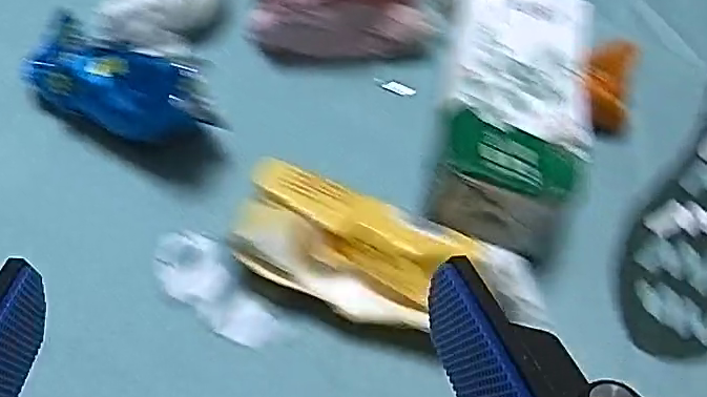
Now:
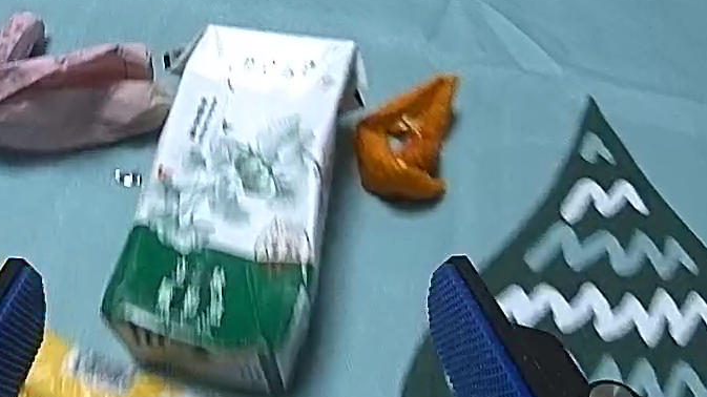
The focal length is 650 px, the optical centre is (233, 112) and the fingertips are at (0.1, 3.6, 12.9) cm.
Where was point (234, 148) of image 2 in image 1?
[510, 61]
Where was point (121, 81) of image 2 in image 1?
[393, 4]
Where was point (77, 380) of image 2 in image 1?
[402, 227]
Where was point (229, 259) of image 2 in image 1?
[531, 138]
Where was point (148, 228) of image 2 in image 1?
[467, 108]
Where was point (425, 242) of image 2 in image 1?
[619, 162]
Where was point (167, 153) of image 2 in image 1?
[464, 58]
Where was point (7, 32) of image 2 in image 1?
out of view
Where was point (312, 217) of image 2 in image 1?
[581, 116]
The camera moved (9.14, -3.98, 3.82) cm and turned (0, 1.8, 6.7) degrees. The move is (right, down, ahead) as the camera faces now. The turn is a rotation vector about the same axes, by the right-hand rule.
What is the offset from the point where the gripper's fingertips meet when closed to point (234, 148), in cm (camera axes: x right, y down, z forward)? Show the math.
In image 1: (510, 61)
Lens distortion: too large to triangulate
Depth by eye ≈ 18.4 cm
Right of the camera = (x - centre x) * depth / focal length = (234 - 233) * 18.4 / 650 = 0.0 cm
Down from the camera = (y - centre y) * depth / focal length = (148 - 112) * 18.4 / 650 = 1.0 cm
From the fingertips = (right, down, depth) - fingertips = (0.0, 1.0, 18.4) - (0.1, 3.6, 12.9) = (-0.1, -2.6, 5.5) cm
Between the fingers? no
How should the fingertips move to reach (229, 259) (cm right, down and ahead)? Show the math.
In image 1: (531, 138)
Lens distortion: too large to triangulate
Depth by eye ≈ 16.1 cm
Right of the camera = (x - centre x) * depth / focal length = (229 - 233) * 16.1 / 650 = -0.1 cm
Down from the camera = (y - centre y) * depth / focal length = (259 - 112) * 16.1 / 650 = 3.6 cm
From the fingertips = (right, down, depth) - fingertips = (-0.1, 3.6, 16.1) - (0.1, 3.6, 12.9) = (-0.2, 0.0, 3.2) cm
Between the fingers? no
